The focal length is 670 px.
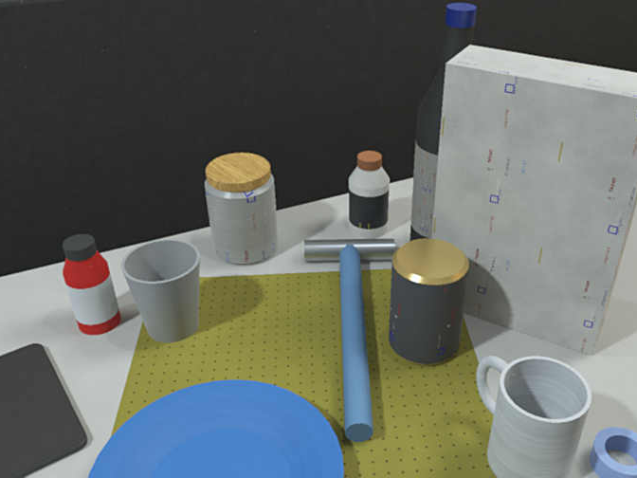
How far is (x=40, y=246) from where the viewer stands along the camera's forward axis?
3.379 ft

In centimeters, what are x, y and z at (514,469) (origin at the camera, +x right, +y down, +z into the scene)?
(16.0, 18.8, 53.5)

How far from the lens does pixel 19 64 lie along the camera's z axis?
2.922ft

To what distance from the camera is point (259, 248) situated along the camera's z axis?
81.1 centimetres

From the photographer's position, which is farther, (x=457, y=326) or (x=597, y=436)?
(x=457, y=326)

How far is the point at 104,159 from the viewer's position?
1.00 meters

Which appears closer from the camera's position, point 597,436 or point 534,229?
point 597,436

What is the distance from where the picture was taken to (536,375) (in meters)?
0.56

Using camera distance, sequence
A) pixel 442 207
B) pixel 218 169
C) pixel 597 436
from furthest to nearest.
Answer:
pixel 218 169
pixel 442 207
pixel 597 436

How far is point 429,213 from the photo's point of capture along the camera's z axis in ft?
2.53

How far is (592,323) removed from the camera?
65.4cm

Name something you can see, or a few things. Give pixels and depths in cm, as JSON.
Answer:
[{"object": "cup", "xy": [167, 298], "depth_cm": 66.8}, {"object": "can", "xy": [427, 301], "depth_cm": 62.0}, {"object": "jar", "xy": [242, 208], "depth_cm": 77.3}, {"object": "bottle", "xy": [369, 197], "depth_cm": 83.0}]

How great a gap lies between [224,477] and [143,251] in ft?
0.85

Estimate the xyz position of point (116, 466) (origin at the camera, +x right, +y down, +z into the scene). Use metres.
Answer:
(-0.167, 0.188, 0.565)

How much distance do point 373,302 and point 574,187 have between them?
26.4 cm

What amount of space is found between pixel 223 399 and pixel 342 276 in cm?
21.1

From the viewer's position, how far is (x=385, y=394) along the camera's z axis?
640 millimetres

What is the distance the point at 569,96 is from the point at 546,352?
0.888 ft
